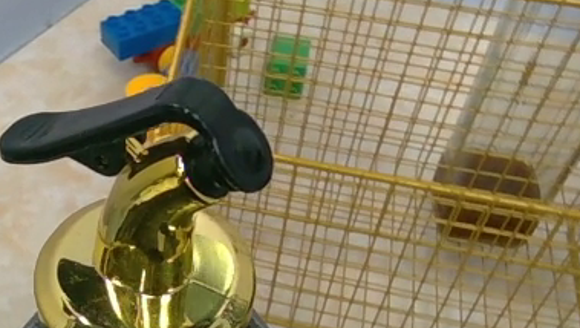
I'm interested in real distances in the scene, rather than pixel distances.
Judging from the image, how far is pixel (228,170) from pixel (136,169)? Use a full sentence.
Measured in 3D, the distance from pixel (228,170) to pixel (136,169) is 0.6 in.
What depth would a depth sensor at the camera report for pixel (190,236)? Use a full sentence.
Measured from the camera, pixel (190,236) is 3.7 in away.
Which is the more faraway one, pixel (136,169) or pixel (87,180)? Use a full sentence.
Checking pixel (136,169) against pixel (87,180), the farther from the camera turns out to be pixel (87,180).
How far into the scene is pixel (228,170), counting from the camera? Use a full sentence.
The camera's distance to pixel (228,170) comes out to 3.1 in.
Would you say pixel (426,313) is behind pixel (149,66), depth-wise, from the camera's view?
No.
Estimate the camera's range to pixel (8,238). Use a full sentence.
From the lens, pixel (8,238) is about 16.2 in away.
